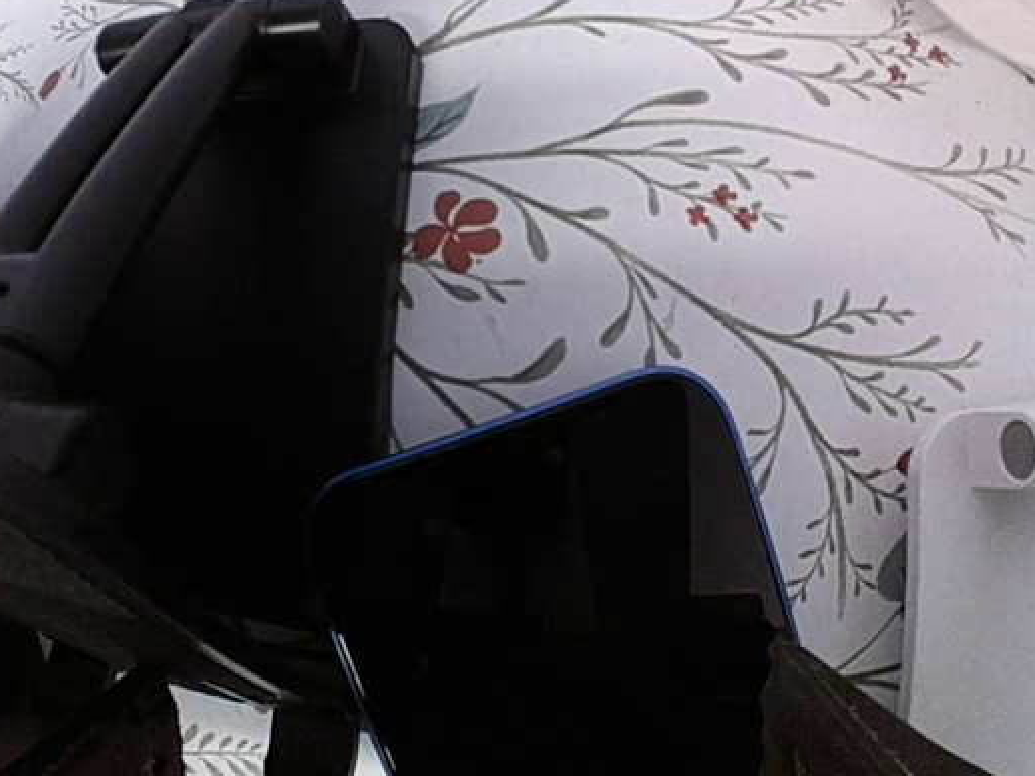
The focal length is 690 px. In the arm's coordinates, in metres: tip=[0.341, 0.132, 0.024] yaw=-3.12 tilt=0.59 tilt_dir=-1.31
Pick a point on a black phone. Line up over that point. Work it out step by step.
Black phone: pixel (551, 588)
Where the gripper would land: (481, 682)
Offset right in the picture ≈ 0.011 m
Offset up in the picture ≈ 0.017 m
Picture right, in the arm's axes = (cos(yaw), sin(yaw)) = (cos(-3.12), sin(-3.12)) = (-1.000, -0.022)
Picture up, in the arm's axes = (-sin(yaw), cos(yaw)) = (0.022, -1.000)
Move = offset right * picture right + offset up * picture up = 0.011 * (-1.000, -0.022) + 0.017 * (0.022, -1.000) = (-0.011, -0.017) m
Goal = tip + move = (0.341, 0.132) + (-0.011, -0.017) = (0.330, 0.115) m
Length of the move = sqrt((-0.011)^2 + (-0.017)^2) = 0.02025 m
Lined up before moving (within 0.02 m)? 0.02025 >= 0.02, so no
